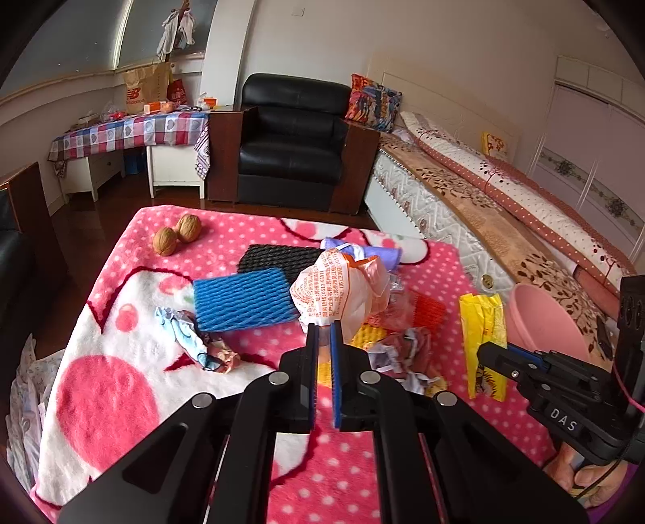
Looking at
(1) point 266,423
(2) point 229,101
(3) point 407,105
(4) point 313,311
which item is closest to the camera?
(1) point 266,423

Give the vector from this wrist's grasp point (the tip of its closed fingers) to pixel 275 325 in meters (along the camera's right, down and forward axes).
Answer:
(-0.046, 0.022, 0.098)

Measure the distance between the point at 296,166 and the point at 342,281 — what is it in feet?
4.01

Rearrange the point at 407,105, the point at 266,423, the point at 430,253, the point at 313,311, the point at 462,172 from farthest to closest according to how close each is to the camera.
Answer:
1. the point at 407,105
2. the point at 462,172
3. the point at 430,253
4. the point at 313,311
5. the point at 266,423

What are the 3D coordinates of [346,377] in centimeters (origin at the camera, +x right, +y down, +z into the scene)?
(0.8, 3.9, 8.0)

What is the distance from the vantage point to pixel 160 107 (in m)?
1.06

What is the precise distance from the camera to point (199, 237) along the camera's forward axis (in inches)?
11.80

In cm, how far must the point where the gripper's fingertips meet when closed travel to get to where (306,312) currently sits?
1.4

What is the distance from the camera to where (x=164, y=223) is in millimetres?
292

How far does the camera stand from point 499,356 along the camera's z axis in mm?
135

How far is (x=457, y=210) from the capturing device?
0.69m

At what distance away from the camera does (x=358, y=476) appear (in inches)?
5.18

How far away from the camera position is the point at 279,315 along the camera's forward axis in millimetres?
212

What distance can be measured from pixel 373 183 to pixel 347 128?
0.35 meters

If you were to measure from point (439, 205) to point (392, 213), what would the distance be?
36.5cm

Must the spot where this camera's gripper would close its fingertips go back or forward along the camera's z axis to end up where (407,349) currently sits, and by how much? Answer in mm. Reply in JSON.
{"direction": "forward", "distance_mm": 54}

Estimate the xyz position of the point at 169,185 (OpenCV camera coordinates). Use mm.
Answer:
(-954, -493, 1259)

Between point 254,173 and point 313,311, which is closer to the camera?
point 313,311

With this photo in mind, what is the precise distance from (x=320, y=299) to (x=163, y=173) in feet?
5.09

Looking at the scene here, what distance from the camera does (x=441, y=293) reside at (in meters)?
0.32

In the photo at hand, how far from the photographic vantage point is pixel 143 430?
11.6 cm

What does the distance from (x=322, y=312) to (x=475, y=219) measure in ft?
2.28

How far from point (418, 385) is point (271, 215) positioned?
126.4 cm

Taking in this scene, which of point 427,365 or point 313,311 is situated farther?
point 427,365

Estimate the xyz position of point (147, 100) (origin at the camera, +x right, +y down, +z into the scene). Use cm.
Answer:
(-116.7, -109.2, 104.6)

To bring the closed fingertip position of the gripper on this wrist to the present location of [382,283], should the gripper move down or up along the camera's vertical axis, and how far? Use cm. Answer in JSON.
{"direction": "up", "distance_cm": 2.4}

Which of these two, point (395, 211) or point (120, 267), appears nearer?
point (120, 267)
